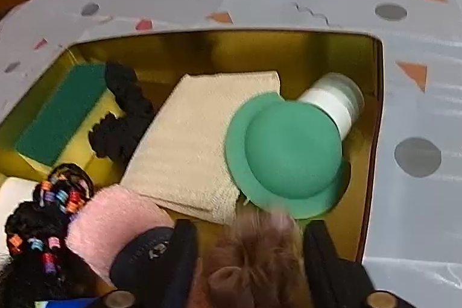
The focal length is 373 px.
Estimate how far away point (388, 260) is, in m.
0.178
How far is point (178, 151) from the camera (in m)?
0.223
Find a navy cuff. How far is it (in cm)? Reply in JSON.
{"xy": [144, 252], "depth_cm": 16.2}
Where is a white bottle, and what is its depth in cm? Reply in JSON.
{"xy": [334, 102], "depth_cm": 20.5}
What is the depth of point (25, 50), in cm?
45.8
